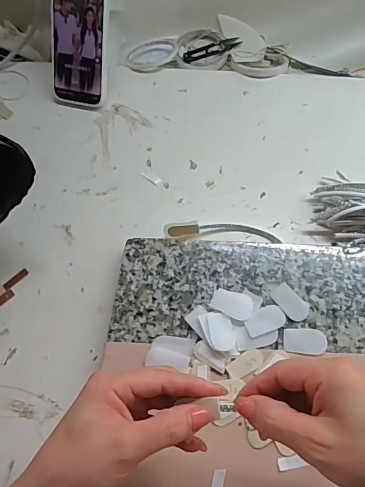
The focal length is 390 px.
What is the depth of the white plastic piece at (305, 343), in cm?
38.9
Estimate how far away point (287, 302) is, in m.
0.406
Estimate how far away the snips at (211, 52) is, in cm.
64.0
